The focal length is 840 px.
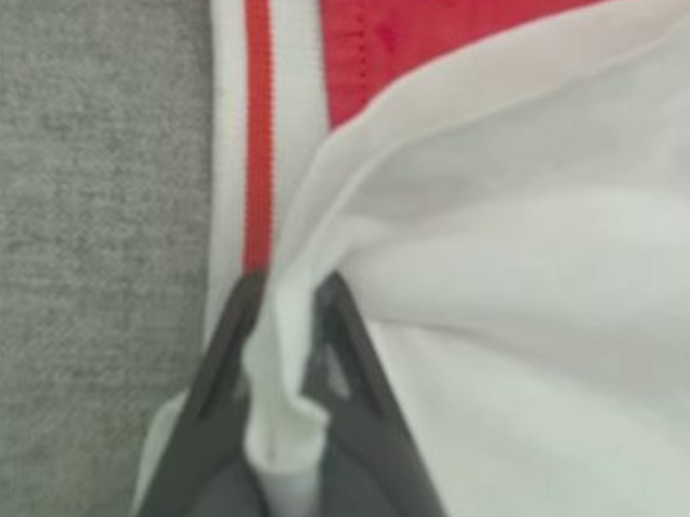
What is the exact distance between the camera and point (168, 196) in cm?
9.9

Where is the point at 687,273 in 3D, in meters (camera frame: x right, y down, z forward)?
(0.043, 0.002, 0.110)

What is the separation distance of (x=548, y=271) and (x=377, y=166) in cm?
2.5

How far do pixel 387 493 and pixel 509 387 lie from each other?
3.3 cm

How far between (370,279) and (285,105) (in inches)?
1.01

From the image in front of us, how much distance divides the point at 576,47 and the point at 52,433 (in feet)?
0.28

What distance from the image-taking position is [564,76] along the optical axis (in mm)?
112

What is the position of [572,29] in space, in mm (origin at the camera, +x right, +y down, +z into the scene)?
(32, -32, 120)

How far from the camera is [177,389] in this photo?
3.60 inches

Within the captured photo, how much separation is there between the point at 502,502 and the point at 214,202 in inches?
1.88

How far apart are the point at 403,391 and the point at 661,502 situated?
0.03 meters

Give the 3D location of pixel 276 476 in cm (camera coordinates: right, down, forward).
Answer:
(-0.6, 1.9, 7.3)

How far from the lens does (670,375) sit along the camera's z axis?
10.8 cm

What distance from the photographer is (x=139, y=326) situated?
0.09 metres

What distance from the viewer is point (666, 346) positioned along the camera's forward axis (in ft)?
0.35

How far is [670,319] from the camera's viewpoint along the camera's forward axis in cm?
10.7

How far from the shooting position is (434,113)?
106 mm

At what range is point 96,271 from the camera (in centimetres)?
9.3
